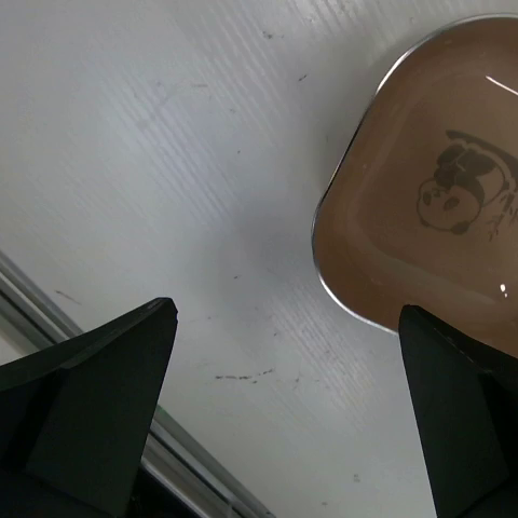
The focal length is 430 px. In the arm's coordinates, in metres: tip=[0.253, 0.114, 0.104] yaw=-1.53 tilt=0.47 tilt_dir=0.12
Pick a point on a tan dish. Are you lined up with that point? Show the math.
Tan dish: pixel (482, 204)
Spot straight below the gripper: (298, 227)
Gap right in the picture ≈ 0.095 m
Gap up in the picture ≈ 0.016 m
Picture right, in the arm's axes = (cos(yaw), sin(yaw)) = (cos(-1.53), sin(-1.53)) = (0.041, -0.999)
Picture up, in the arm's axes = (-sin(yaw), cos(yaw)) = (0.999, 0.041)
Move = gap right × picture right + gap up × picture up = 0.095 × (0.041, -0.999) + 0.016 × (0.999, 0.041) = (0.020, -0.094) m
New position = tip + move = (0.253, 0.114) + (0.020, -0.094) = (0.273, 0.020) m
Length of the move = √(0.020² + (-0.094)²) = 0.096 m
Lined up (within 0.02 m)? 0.096 ≥ 0.02, so no
